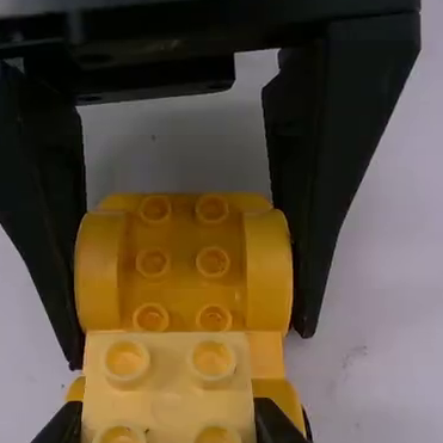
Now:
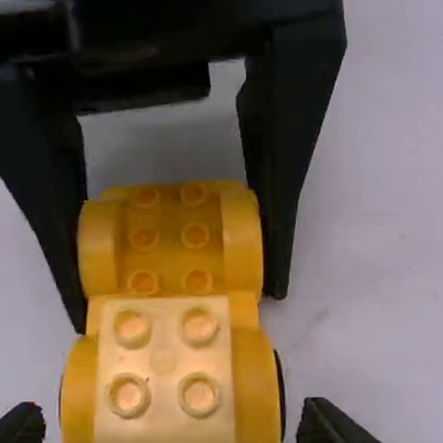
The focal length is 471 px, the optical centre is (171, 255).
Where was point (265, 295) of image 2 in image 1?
[291, 331]
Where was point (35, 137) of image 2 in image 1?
[19, 151]
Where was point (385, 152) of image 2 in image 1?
[432, 154]
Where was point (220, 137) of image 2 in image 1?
[240, 129]
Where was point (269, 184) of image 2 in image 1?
[311, 211]
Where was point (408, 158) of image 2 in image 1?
out of view
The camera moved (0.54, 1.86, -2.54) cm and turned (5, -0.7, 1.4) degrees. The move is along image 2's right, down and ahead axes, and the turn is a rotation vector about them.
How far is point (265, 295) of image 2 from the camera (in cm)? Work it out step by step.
Same point in image 1: (291, 331)
Lens distortion: small
Corrected for the turn = (291, 331) rotated by (-5, 0.7, -1.4) degrees = (302, 371)
Shift in y = 371 - 295 = 76 px
Pixels from centre = 371 - 255 = 116 px
Depth = (focal length * move down - pixels from centre * move ahead) / shift = (471 * 1.86 - 116 * (-2.54)) / 76 = (876.06 - (-294.64)) / 76 = 1170.7 / 76 = 15.4 cm
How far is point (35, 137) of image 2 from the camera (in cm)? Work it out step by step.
Same point in image 1: (19, 151)
Lens distortion: small
Corrected for the turn = (19, 151) rotated by (-5, 0.7, -1.4) degrees = (26, 197)
Shift in y = 197 - 137 = 60 px
Pixels from centre = 197 - 255 = -58 px
Depth = (focal length * move down - pixels from centre * move ahead) / shift = (471 * 1.86 - (-58) * (-2.54)) / 60 = (876.06 - 147.32) / 60 = 728.74 / 60 = 12.1 cm
